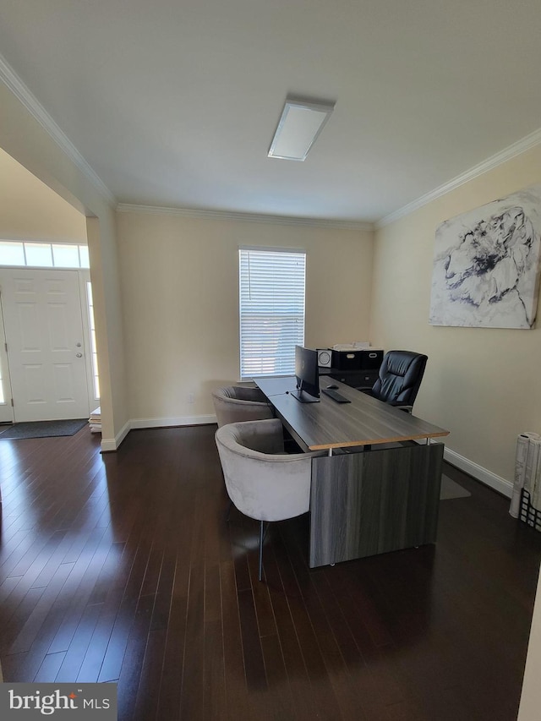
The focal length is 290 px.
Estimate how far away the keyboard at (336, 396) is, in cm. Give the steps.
Endpoints: (324, 388), (348, 403)
True span ~ 24.3 cm
Span in the image = sqrt((348 - 324)**2 + (403 - 388)**2) = 28 px
Distance from the camera = focal length * true span / span in the image = 290 * 24.3 / 28 = 251.7 cm
